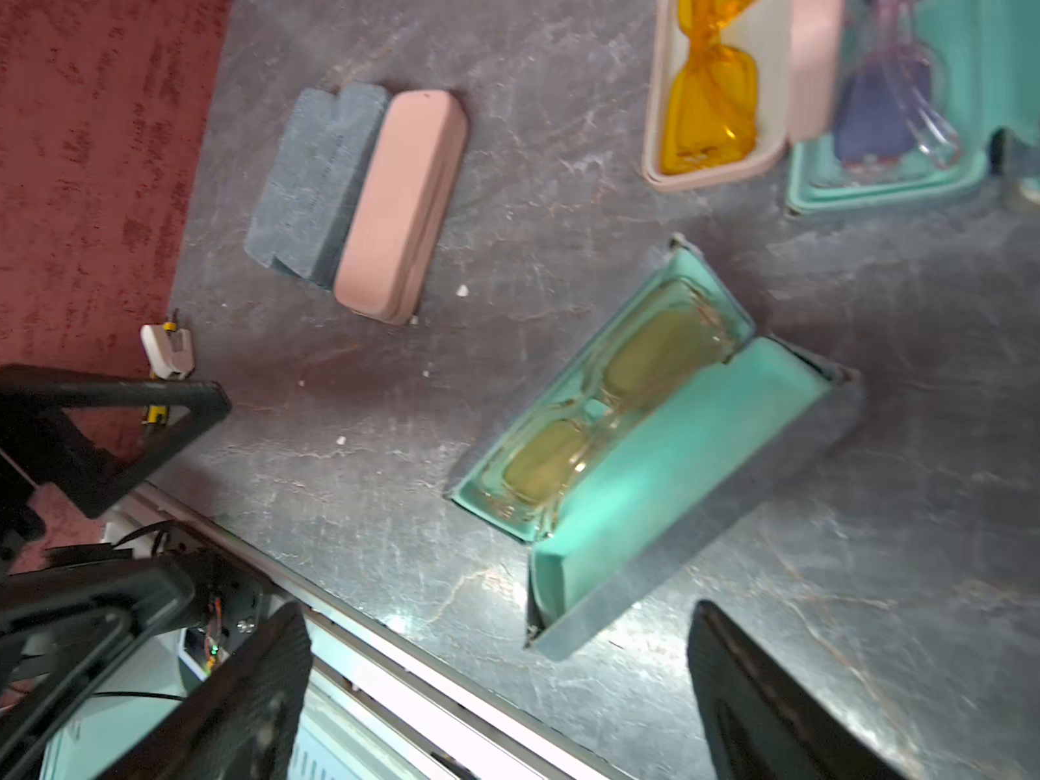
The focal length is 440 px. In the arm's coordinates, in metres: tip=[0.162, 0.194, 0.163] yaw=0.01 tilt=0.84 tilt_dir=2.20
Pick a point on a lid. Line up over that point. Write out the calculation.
Lid: at (689, 472)
Going straight down, the gripper lands at: (631, 559)
Offset right in the picture ≈ 0.015 m
Offset up in the picture ≈ 0.033 m
Picture right, in the arm's axes = (cos(yaw), sin(yaw)) = (cos(0.01), sin(0.01)) = (1.000, 0.010)
Picture up, in the arm's axes = (-sin(yaw), cos(yaw)) = (-0.010, 1.000)
Move = offset right × picture right + offset up × picture up = 0.015 × (1.000, 0.010) + 0.033 × (-0.010, 1.000) = (0.015, 0.033) m
Target = tip + move = (0.162, 0.194) + (0.015, 0.033) = (0.177, 0.227) m
Distance to move = √(0.015² + 0.033²) = 0.036 m
Lined up already (within 0.02 m)? 0.036 ≥ 0.02, so no
